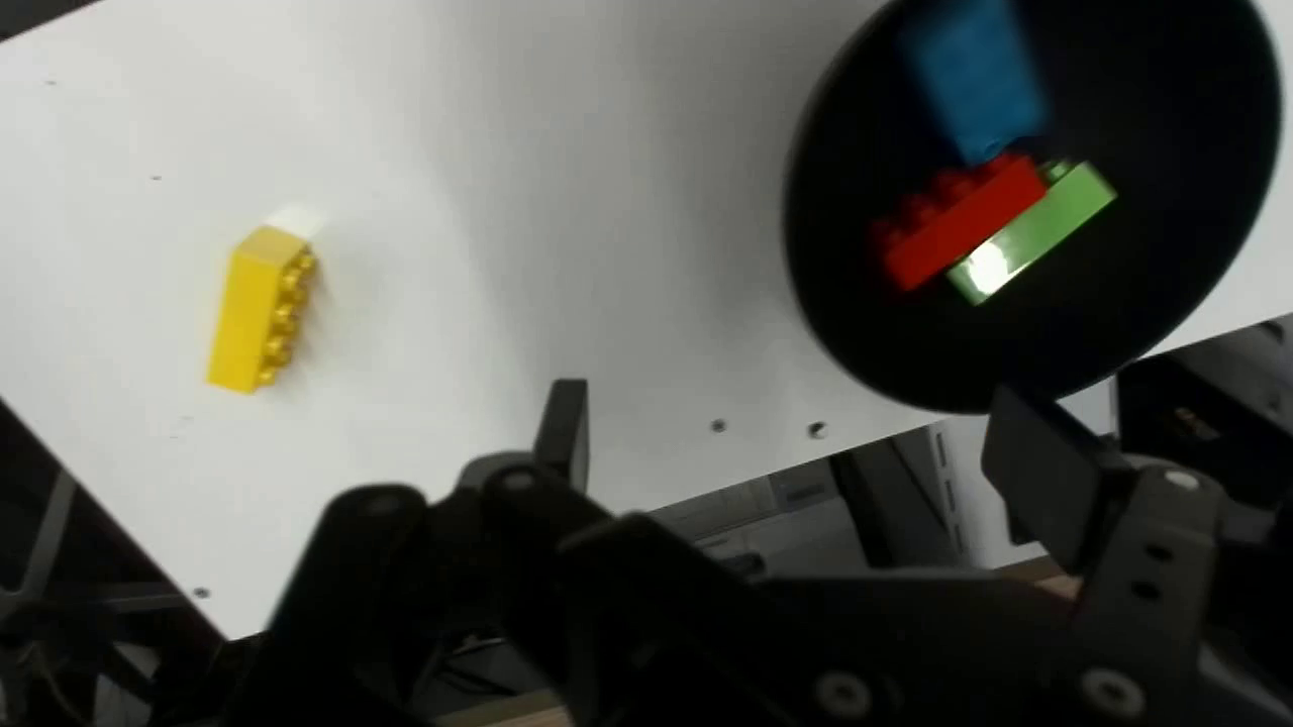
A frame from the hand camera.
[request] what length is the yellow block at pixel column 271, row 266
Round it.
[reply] About 7 cm.
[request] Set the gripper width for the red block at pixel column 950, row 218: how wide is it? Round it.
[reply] About 3 cm.
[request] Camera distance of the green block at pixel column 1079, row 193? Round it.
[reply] About 28 cm.
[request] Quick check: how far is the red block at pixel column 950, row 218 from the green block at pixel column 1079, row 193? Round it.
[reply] About 5 cm.
